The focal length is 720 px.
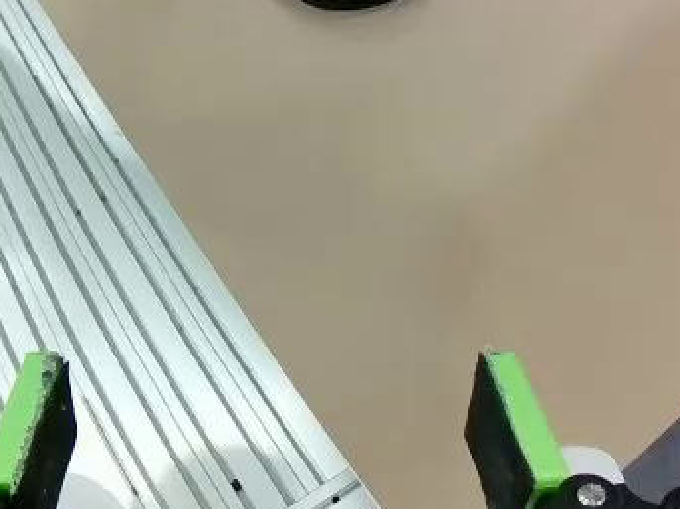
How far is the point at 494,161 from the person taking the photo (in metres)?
0.505

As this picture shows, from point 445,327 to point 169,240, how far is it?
30.9cm

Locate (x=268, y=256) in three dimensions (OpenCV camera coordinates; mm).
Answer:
(-48, 1, 485)

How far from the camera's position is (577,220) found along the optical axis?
481 millimetres

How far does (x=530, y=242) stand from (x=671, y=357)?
0.408 ft

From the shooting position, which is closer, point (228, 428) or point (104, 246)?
point (228, 428)

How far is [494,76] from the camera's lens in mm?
537

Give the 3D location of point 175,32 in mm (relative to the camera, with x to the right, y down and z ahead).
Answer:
(-138, -189, 579)

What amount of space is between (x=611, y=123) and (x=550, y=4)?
0.126 meters

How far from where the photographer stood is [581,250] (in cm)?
47.2

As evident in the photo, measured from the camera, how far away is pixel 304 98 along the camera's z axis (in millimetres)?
540

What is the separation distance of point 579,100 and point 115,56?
38.2 centimetres

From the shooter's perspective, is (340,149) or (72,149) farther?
(72,149)

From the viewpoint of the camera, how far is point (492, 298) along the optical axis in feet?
1.516

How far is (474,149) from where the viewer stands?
0.510 m

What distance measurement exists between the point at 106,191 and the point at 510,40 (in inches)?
16.13

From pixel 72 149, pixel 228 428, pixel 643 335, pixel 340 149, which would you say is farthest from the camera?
pixel 72 149

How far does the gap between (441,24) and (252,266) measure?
0.255 m

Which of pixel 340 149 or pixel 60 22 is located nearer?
pixel 340 149

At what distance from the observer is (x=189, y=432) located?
1.903 ft

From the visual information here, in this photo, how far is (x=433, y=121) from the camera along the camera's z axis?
0.523m

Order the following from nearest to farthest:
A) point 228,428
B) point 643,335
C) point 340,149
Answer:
point 643,335 → point 340,149 → point 228,428

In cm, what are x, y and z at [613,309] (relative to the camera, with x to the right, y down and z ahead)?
(18.1, 3.9, 45.3)
